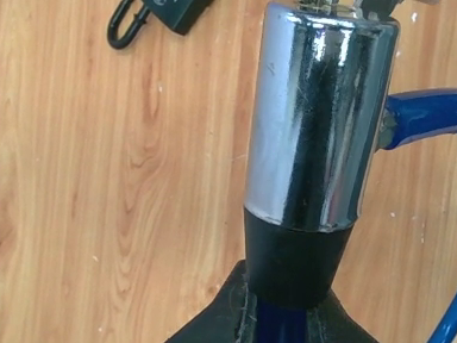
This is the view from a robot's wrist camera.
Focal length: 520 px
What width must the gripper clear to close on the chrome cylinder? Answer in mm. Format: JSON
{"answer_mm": 22}
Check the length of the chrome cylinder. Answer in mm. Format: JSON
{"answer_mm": 39}
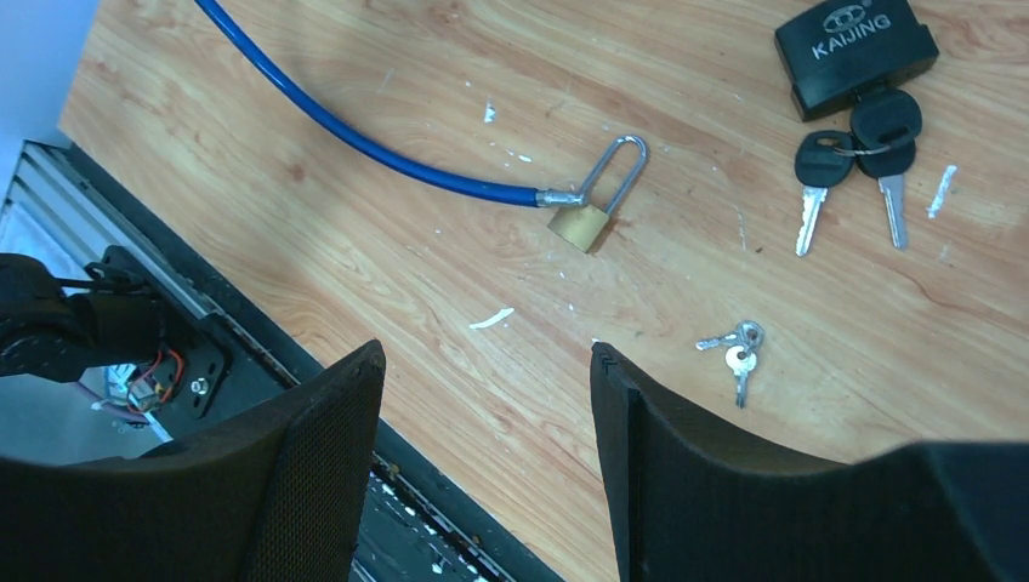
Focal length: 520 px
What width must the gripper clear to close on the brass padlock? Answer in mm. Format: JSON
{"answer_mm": 25}
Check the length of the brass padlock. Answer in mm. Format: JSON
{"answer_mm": 74}
